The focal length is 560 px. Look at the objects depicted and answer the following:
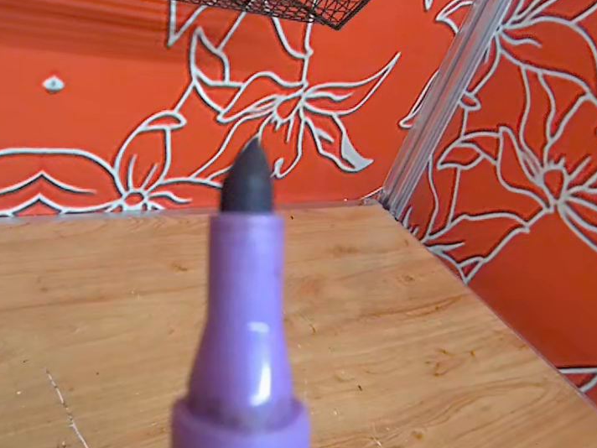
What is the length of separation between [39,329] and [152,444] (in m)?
0.139

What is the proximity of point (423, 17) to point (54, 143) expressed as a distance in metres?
0.510

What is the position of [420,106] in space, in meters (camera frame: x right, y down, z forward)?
(0.179, -0.169, 0.901)

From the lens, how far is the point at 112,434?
0.415 metres

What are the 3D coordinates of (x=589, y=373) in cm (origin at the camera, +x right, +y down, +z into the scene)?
(36.0, 17.8, 77.8)

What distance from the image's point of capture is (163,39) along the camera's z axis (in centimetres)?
58.5

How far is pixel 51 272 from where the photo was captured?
0.523m

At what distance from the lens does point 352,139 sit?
85.1cm

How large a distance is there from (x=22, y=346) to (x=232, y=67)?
0.375 metres

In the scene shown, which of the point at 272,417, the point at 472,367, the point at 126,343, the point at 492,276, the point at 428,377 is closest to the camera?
the point at 272,417

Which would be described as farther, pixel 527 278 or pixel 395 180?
pixel 395 180

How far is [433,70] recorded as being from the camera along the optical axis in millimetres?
870

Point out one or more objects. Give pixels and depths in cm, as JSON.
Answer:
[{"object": "purple pen", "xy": [238, 434], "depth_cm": 5.5}]

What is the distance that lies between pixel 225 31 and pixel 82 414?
0.405m

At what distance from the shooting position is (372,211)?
34.91 inches

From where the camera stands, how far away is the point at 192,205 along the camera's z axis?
736 millimetres

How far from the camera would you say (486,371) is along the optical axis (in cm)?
66.8

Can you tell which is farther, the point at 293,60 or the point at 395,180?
the point at 395,180
